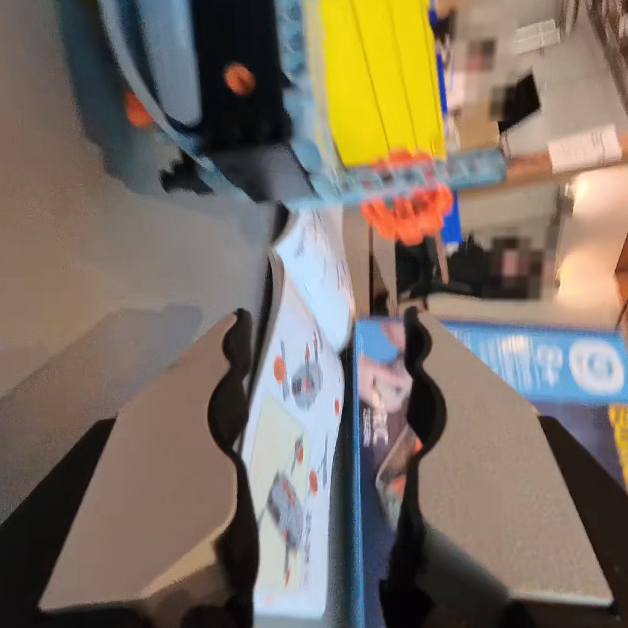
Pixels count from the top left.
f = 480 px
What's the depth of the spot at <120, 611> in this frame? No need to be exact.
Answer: 6 centimeters
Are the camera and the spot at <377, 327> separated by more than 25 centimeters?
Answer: yes
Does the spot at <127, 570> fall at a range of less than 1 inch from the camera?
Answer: no
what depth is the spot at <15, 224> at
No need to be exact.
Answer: 13 centimeters
